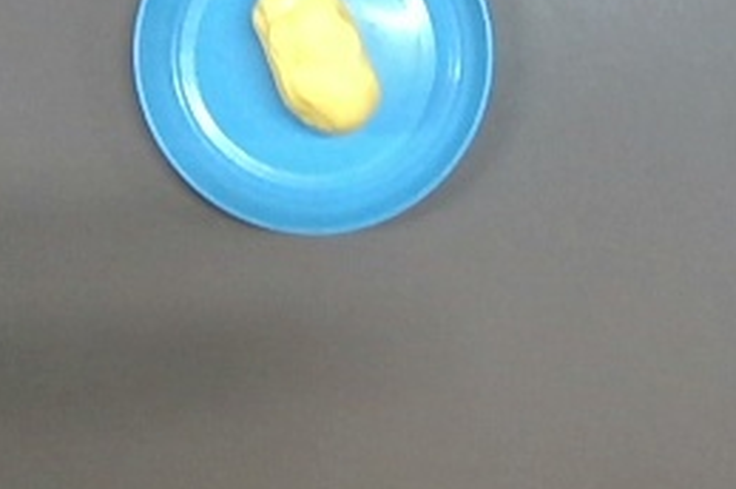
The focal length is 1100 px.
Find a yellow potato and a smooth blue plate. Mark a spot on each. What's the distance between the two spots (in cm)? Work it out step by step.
Yellow potato: at (322, 72), depth ≈ 57.3 cm
Smooth blue plate: at (285, 177), depth ≈ 62.1 cm
Offset across the image ≈ 6.1 cm
Depth offset = 62.1 - 57.3 = 4.8 cm
Total distance = √(offset across the image² + depth offset²) = √(6.1² + 4.8²) = 7.8 cm
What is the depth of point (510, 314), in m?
0.640
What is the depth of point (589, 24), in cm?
62.9
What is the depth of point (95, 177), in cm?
63.1
